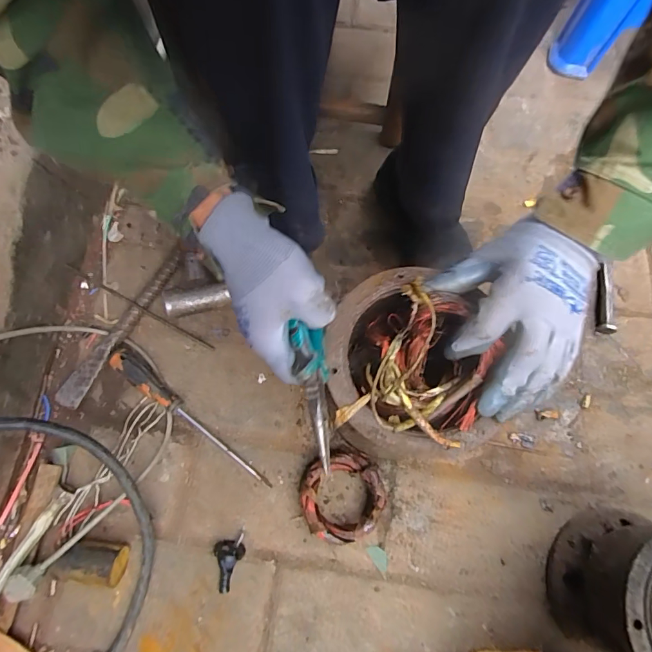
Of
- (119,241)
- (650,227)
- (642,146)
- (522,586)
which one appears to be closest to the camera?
(642,146)

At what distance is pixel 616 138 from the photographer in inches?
11.73

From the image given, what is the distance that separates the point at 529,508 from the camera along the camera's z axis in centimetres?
49.3

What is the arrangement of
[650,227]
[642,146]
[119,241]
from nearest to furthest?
[642,146]
[650,227]
[119,241]

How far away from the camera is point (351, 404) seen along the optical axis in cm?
33.4

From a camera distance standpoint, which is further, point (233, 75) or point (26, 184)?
point (26, 184)

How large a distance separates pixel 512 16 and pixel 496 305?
17.7cm

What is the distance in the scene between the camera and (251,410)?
52.8 centimetres

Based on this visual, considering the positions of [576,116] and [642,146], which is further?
[576,116]

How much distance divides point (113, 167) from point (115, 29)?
9.0 centimetres

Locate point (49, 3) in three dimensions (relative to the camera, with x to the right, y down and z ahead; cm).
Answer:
(-16.7, -19.5, 24.9)

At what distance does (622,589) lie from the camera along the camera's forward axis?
14.09 inches

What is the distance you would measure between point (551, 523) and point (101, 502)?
0.536 m

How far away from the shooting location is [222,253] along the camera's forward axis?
0.295 meters

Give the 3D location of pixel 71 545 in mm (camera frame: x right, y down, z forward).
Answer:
(-271, 233, 437)

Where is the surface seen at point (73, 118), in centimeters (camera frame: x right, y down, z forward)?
(-16.4, -13.5, 26.7)

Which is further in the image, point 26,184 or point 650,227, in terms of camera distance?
point 26,184

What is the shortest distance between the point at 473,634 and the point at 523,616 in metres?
0.060

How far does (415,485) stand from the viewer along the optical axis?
0.500 meters

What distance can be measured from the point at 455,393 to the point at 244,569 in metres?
0.331

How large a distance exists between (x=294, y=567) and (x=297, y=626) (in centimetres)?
5.8

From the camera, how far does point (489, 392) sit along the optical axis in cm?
31.1

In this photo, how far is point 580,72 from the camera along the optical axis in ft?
2.415
